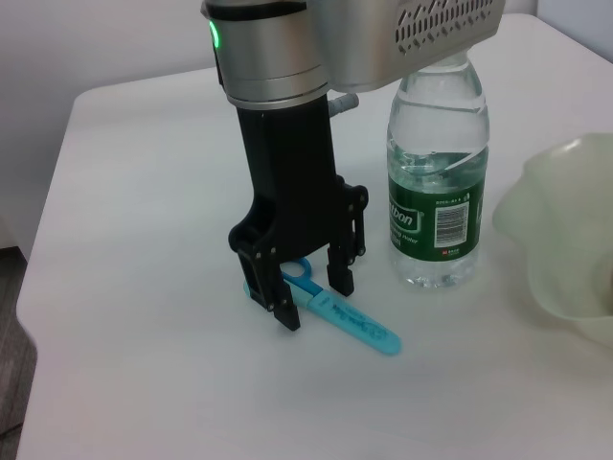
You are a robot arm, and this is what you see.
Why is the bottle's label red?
The bottle's label is actually mostly green, not red.
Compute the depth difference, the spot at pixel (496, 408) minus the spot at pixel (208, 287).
approx. -10.0 cm
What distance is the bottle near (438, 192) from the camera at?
approx. 34.1 cm
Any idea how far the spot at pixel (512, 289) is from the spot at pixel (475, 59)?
approx. 38.7 cm
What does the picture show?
A robot gripper with black fingers hangs over a white table holding some blue items, a clear bottle with a green label and a pale green container.
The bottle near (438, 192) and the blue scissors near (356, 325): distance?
approx. 9.7 cm
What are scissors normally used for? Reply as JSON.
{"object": "scissors", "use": "cutting things such as paper"}
